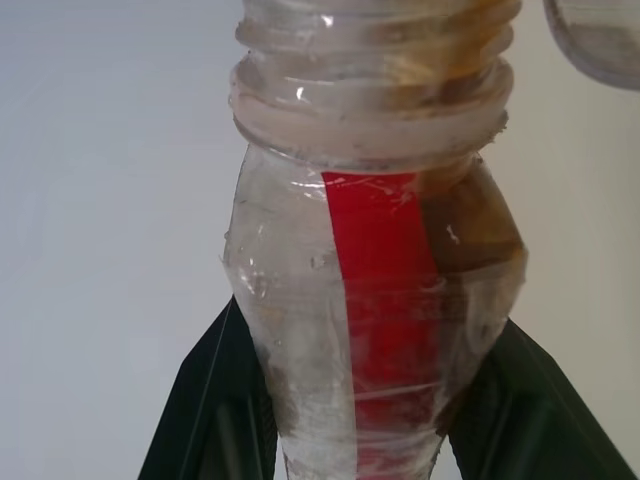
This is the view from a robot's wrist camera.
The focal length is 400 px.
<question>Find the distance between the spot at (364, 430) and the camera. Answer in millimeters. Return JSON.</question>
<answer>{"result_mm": 68}</answer>
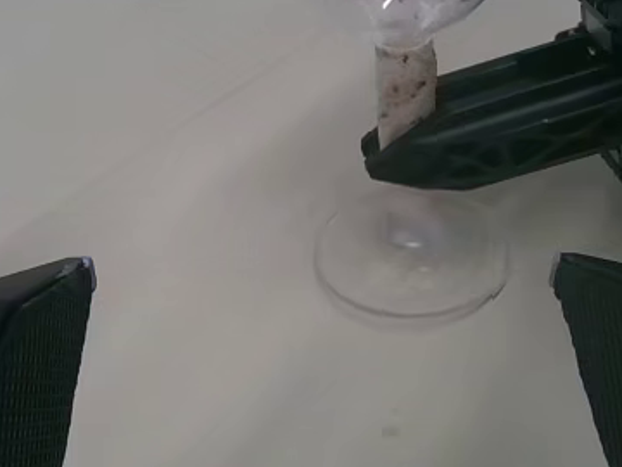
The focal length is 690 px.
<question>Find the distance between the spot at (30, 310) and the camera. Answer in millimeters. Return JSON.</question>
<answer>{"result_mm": 77}</answer>
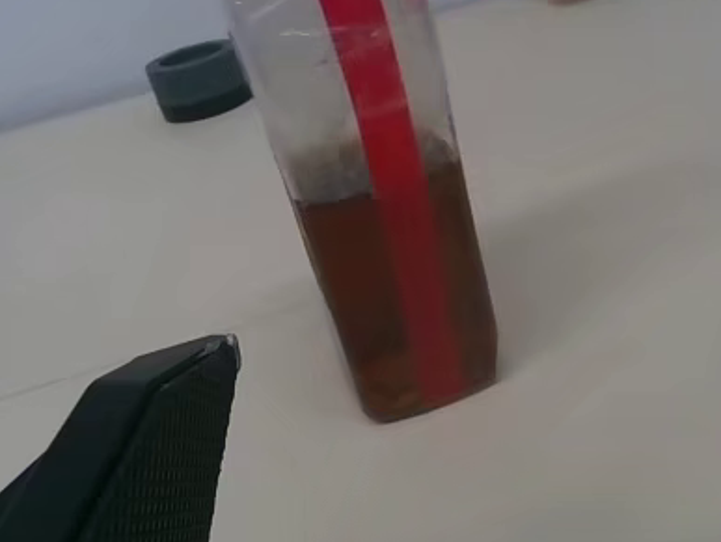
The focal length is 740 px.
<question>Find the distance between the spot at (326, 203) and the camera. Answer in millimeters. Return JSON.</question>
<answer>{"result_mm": 171}</answer>
